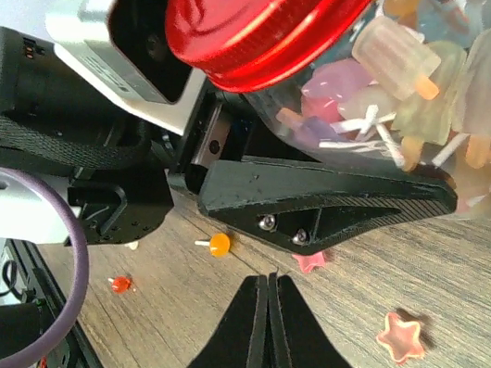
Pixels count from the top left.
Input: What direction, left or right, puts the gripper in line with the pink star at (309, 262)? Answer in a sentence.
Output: To center on the pink star at (309, 262), the arm must translate right.
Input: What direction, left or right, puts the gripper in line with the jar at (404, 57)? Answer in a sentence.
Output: To center on the jar at (404, 57), the arm must translate right.
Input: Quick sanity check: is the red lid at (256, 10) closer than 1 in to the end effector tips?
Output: no
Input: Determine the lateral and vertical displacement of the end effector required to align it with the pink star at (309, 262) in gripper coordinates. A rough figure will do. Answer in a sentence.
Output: Aligning the claw with the pink star at (309, 262) in the tool frame takes 2 cm right and 6 cm down.
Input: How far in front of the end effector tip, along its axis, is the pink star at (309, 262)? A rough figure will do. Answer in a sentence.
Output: Ignoring sideways offset, the pink star at (309, 262) is ahead of the fingertips along the approach axis by 9 cm.
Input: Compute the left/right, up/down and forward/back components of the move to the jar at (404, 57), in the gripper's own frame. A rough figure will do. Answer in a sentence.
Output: Measured from the fingertips in gripper coordinates, the jar at (404, 57) lies 4 cm right, 6 cm up and 3 cm forward.
